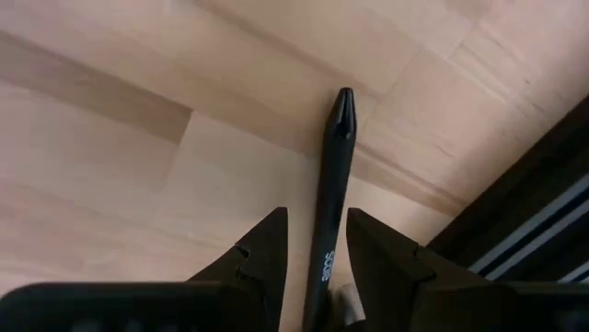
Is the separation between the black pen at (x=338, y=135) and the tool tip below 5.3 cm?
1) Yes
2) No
1) Yes

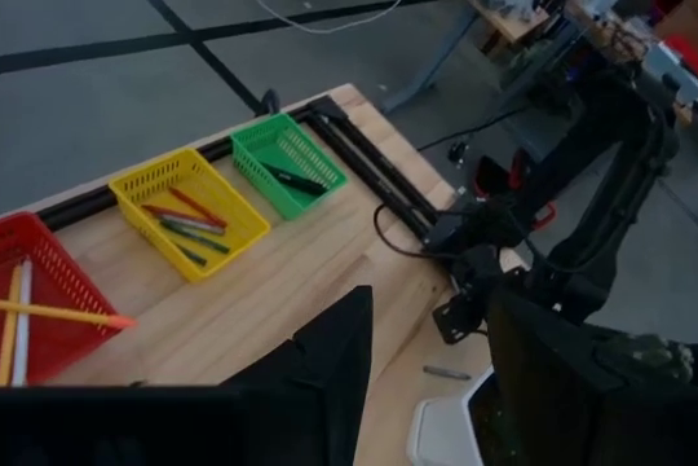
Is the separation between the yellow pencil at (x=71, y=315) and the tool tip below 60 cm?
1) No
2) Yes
2) Yes

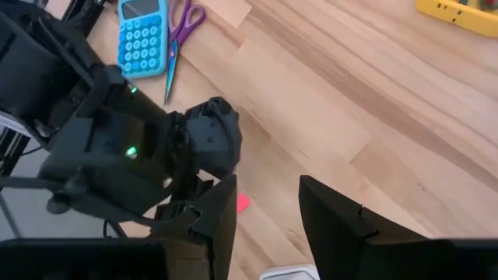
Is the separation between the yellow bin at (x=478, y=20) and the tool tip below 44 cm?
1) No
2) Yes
2) Yes

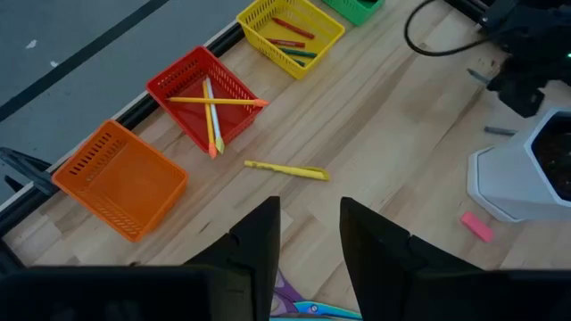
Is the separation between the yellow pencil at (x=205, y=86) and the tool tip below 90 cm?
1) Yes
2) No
1) Yes

